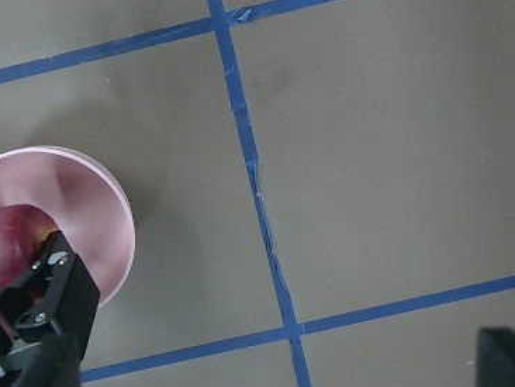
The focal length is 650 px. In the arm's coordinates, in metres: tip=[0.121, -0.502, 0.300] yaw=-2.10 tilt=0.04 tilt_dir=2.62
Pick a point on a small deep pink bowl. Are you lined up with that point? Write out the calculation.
Small deep pink bowl: pixel (61, 180)
Where the gripper would land: (245, 131)
Error right in the picture ≈ -0.130 m
Error up in the picture ≈ -0.032 m
Picture right, in the arm's axes = (cos(yaw), sin(yaw)) = (cos(-2.10), sin(-2.10)) = (-0.505, -0.863)
Picture up, in the arm's axes = (-sin(yaw), cos(yaw)) = (0.863, -0.505)
Move = error right × picture right + error up × picture up = -0.130 × (-0.505, -0.863) + (-0.032) × (0.863, -0.505) = (0.038, 0.128) m
Target = tip + move = (0.121, -0.502) + (0.038, 0.128) = (0.159, -0.374) m
Length of the move = √(0.038² + 0.128²) = 0.134 m
Lined up (within 0.02 m)? 0.134 ≥ 0.02, so no
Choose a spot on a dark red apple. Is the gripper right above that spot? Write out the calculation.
Dark red apple: pixel (14, 230)
Where the gripper would land: (245, 131)
Error right in the picture ≈ -0.129 m
Error up in the picture ≈ -0.033 m
Picture right, in the arm's axes = (cos(yaw), sin(yaw)) = (cos(-2.10), sin(-2.10)) = (-0.505, -0.863)
Picture up, in the arm's axes = (-sin(yaw), cos(yaw)) = (0.863, -0.505)
Move = error right × picture right + error up × picture up = -0.129 × (-0.505, -0.863) + (-0.033) × (0.863, -0.505) = (0.037, 0.128) m
Target = tip + move = (0.121, -0.502) + (0.037, 0.128) = (0.158, -0.374) m
Length of the move = √(0.037² + 0.128²) = 0.133 m
Lined up (within 0.02 m)? 0.133 ≥ 0.02, so no
